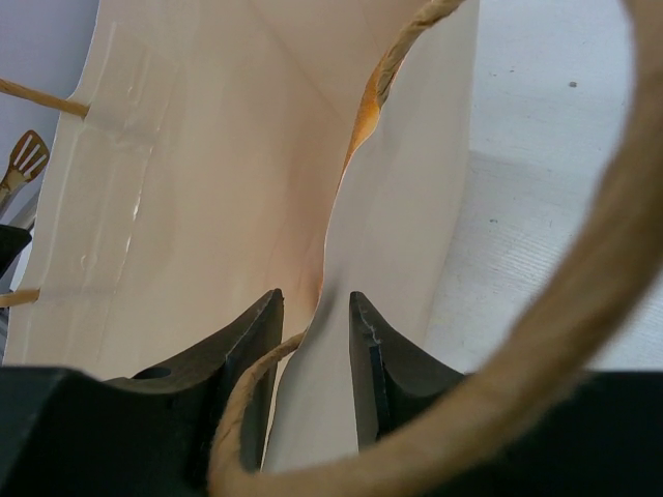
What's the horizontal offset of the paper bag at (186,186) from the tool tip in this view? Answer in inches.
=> left: 3
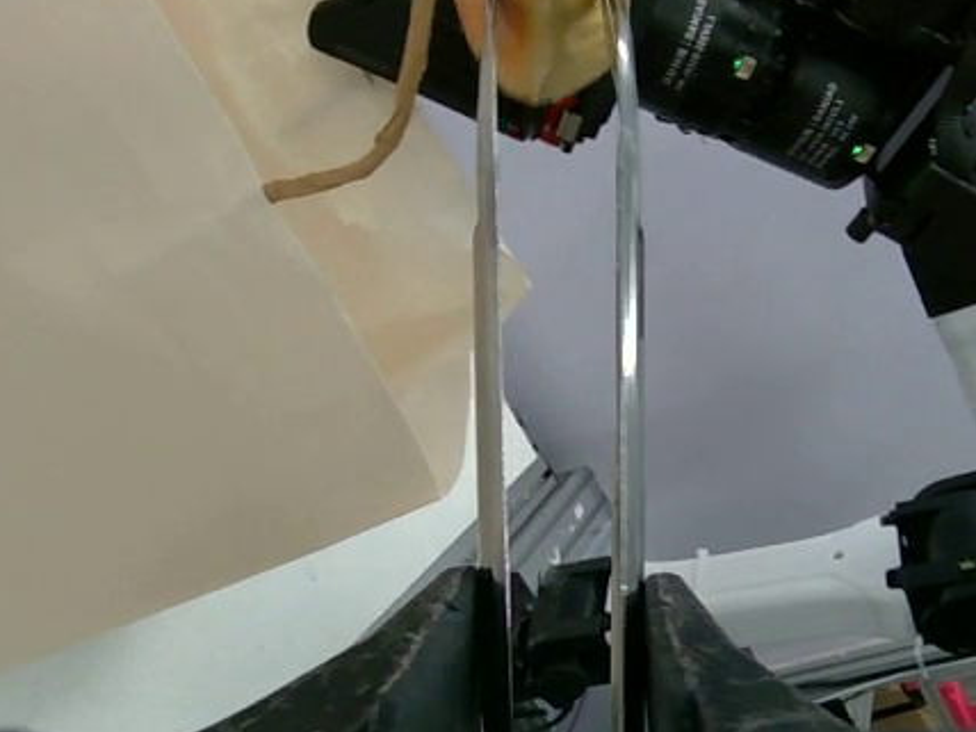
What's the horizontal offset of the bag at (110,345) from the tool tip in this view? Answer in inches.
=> left: 5
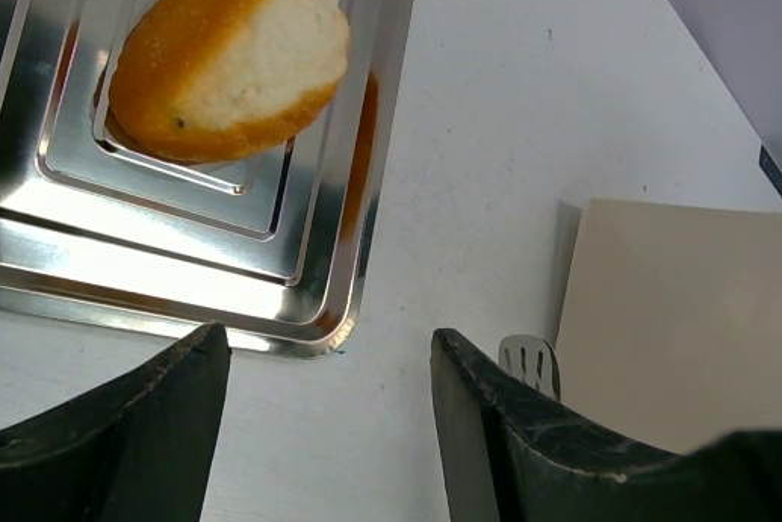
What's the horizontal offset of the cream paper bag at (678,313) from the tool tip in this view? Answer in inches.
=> right: 10
